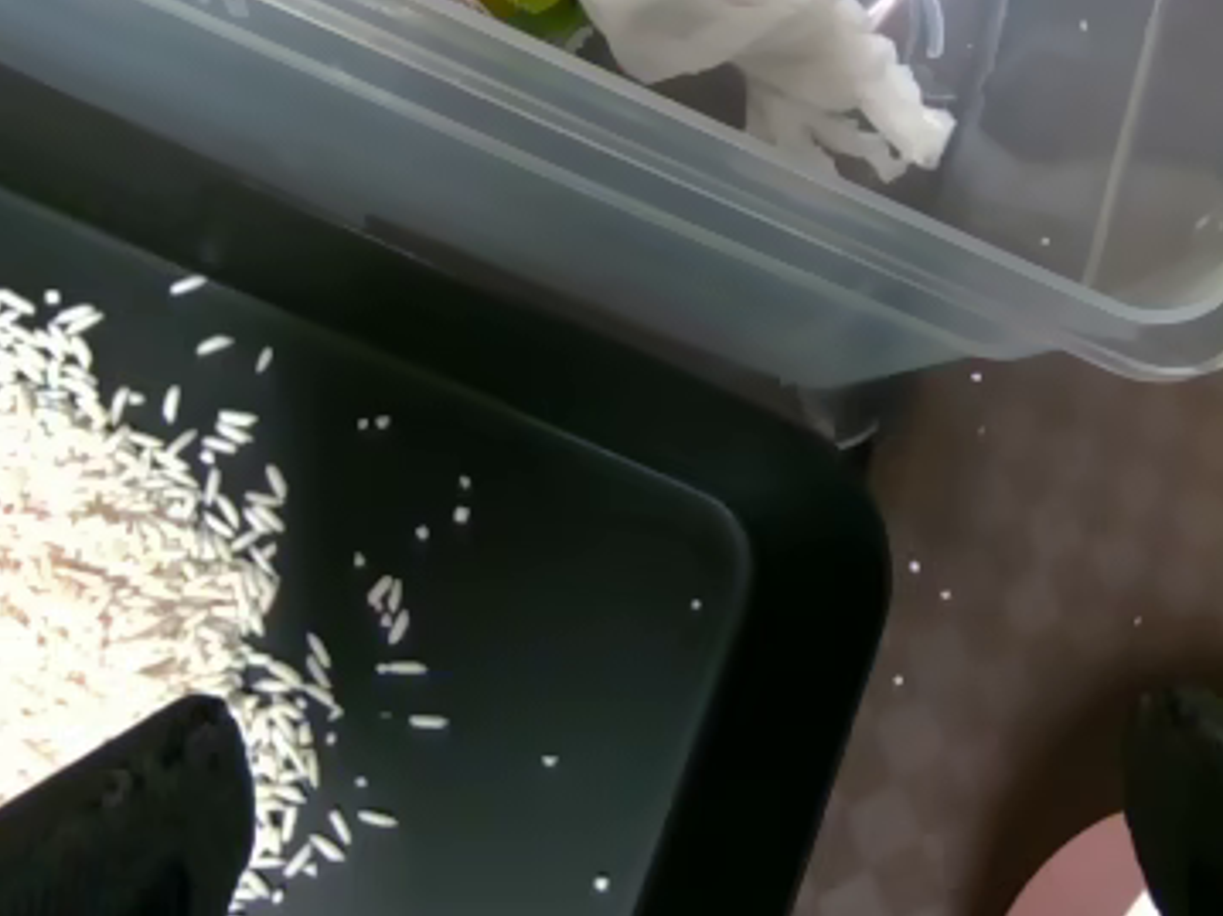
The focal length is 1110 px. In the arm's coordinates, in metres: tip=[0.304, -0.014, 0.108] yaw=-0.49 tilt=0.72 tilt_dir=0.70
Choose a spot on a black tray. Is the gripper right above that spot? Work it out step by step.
Black tray: at (570, 594)
Where the gripper would land: (479, 662)
Error right in the image ≈ 0.016 m
Error up in the image ≈ 0.012 m
Image right, in the arm's axes = (cos(yaw), sin(yaw)) = (cos(-0.49), sin(-0.49)) = (0.882, -0.471)
Image up, in the arm's axes = (-sin(yaw), cos(yaw)) = (0.471, 0.882)
Move = error right * image right + error up * image up = 0.016 * (0.882, -0.471) + 0.012 * (0.471, 0.882) = (0.020, 0.003) m
Goal = tip + move = (0.304, -0.014) + (0.020, 0.003) = (0.324, -0.011) m
Length of the move = sqrt(0.020^2 + 0.003^2) = 0.02022 m
Lined up (within 0.02 m)? 0.02022 >= 0.02, so no
